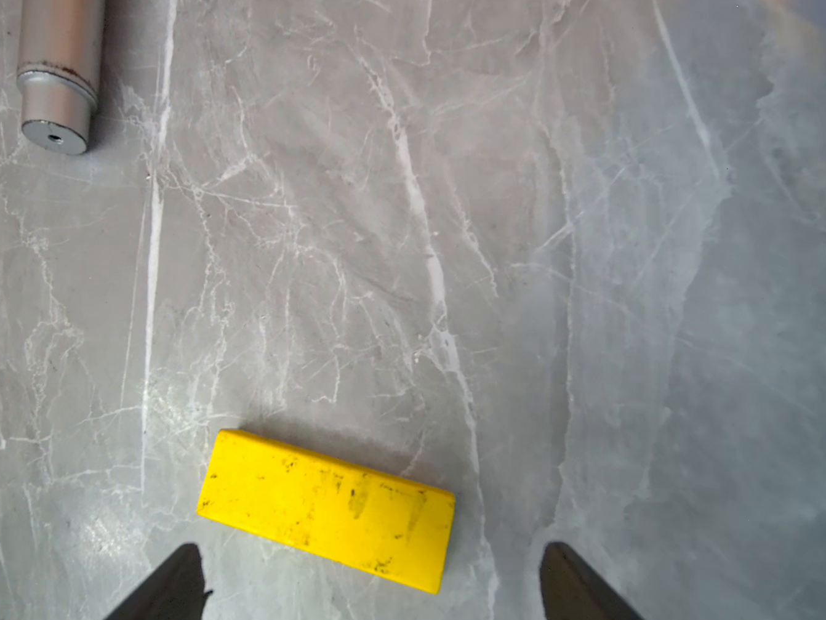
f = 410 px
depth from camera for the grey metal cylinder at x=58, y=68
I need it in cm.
I'd say 18.5 centimeters.

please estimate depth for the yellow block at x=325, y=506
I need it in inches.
Around 5.7 inches.

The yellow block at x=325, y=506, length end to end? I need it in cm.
Best guess, 8.9 centimeters.

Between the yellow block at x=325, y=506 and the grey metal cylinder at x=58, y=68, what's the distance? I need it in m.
I get 0.212 meters.

